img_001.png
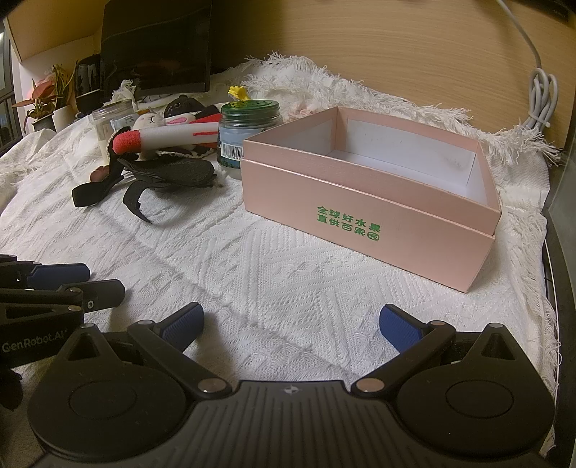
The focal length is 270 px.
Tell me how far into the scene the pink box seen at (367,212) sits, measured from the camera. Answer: 0.174 meters
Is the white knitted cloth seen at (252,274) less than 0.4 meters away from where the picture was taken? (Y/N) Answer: Y
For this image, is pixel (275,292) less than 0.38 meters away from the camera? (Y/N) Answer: Y
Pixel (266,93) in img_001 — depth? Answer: 0.387 meters
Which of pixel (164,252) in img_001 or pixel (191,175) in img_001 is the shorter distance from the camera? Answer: pixel (164,252) in img_001
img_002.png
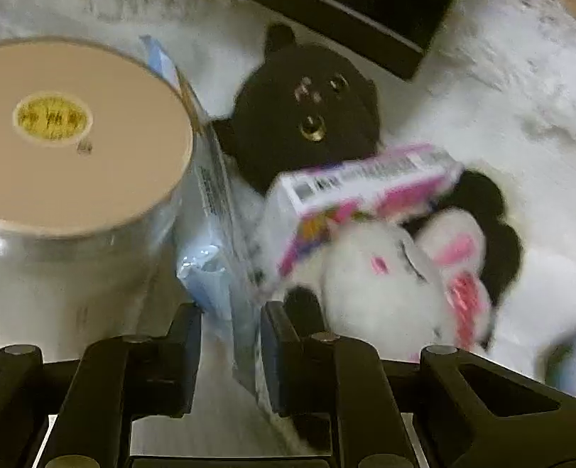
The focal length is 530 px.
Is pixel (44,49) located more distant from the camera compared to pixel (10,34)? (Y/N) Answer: N
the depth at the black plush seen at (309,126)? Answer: 0.212 meters
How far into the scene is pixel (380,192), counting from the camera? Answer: 0.225 meters
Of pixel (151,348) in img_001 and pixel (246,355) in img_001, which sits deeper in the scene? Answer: pixel (246,355) in img_001
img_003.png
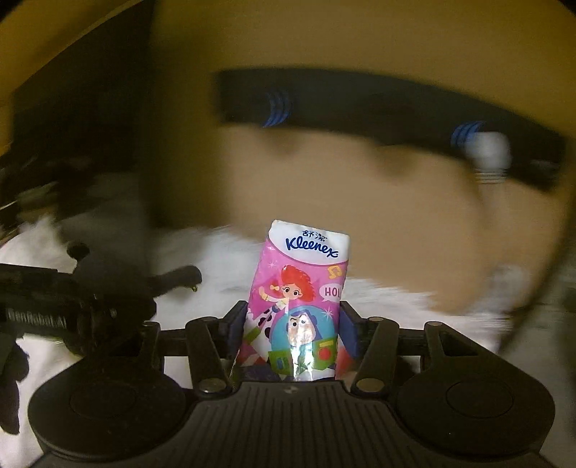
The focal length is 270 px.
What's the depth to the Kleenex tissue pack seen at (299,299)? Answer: 0.118 meters
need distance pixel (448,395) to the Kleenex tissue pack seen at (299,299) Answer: 0.078 meters
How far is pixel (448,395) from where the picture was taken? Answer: 0.049 meters
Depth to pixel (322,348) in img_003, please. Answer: 0.109 meters
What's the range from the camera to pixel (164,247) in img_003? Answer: 0.427 meters
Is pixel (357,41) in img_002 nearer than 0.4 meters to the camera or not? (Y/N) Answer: Y
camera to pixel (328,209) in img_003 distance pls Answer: 0.371 meters
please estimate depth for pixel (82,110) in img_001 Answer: 0.702 meters
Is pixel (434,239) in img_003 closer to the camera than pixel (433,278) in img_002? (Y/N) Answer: N
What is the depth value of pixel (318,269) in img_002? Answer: 0.203 meters
